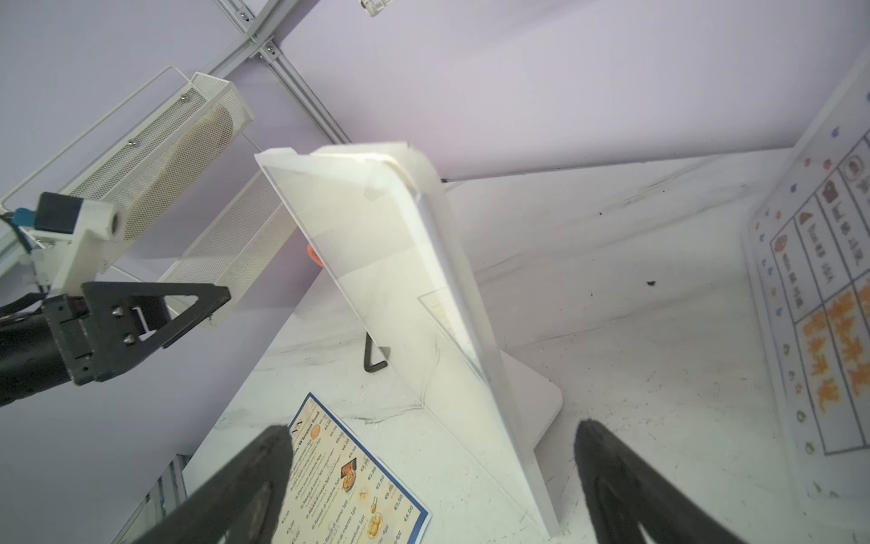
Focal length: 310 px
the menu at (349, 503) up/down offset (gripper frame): Down by 308 millimeters.
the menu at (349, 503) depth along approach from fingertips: 143 millimeters.
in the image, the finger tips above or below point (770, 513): Above.
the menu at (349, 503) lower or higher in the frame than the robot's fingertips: Lower.
